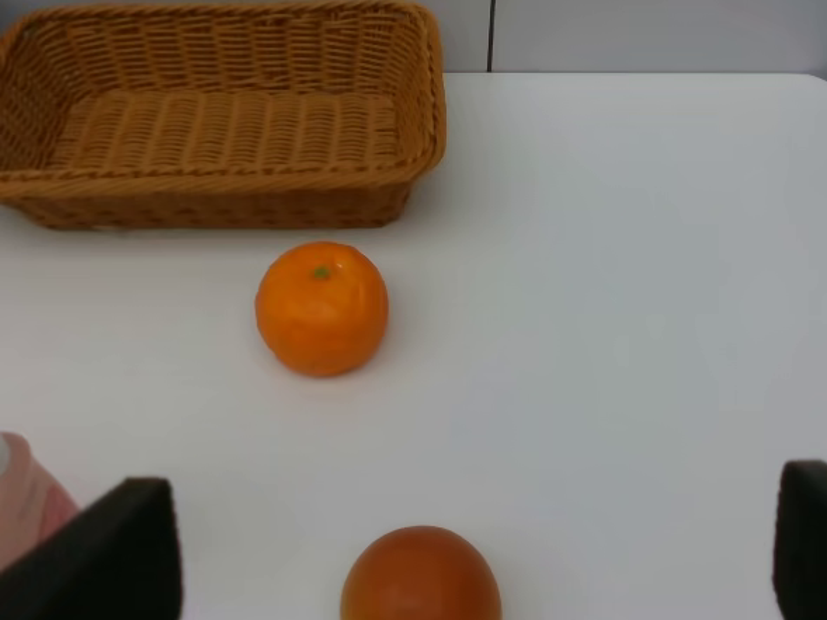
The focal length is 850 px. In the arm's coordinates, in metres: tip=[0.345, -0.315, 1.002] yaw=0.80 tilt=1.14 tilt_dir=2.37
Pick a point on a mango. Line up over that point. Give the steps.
Mango: at (423, 581)
Spot straight below the gripper: below the picture
Gap right in the picture ≈ -0.007 m
Gap up in the picture ≈ 0.082 m
Picture right, in the arm's axes = (cos(yaw), sin(yaw)) = (cos(0.80), sin(0.80)) = (0.697, 0.717)
Picture up, in the arm's axes = (-sin(yaw), cos(yaw)) = (-0.717, 0.697)
Move = gap right * picture right + gap up * picture up = -0.007 * (0.697, 0.717) + 0.082 * (-0.717, 0.697) = (-0.064, 0.052) m
New position = tip + move = (0.345, -0.315) + (-0.064, 0.052) = (0.281, -0.263) m
Distance to move = sqrt((-0.064)^2 + 0.052^2) = 0.082 m
Already lined up (within 0.02 m)? 0.082 >= 0.02, so no
